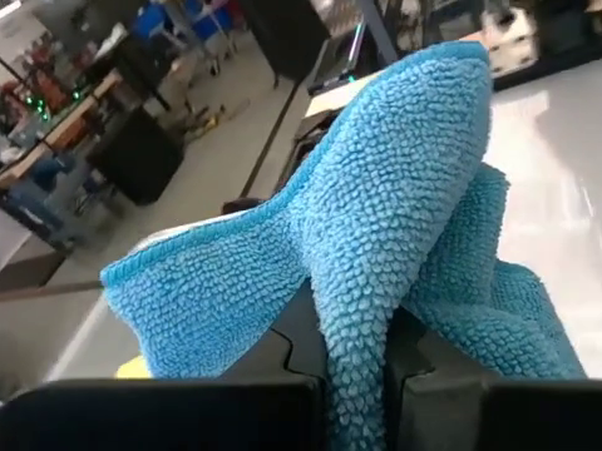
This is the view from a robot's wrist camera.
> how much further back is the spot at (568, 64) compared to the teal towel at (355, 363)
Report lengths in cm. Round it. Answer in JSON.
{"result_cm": 38}
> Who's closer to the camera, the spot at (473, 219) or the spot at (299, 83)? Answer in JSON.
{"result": "spot at (473, 219)"}
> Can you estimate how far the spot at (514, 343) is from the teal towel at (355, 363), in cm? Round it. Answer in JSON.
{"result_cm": 4}
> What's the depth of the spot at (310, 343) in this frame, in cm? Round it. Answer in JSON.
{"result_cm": 7}
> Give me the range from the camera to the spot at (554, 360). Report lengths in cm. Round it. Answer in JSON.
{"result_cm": 9}
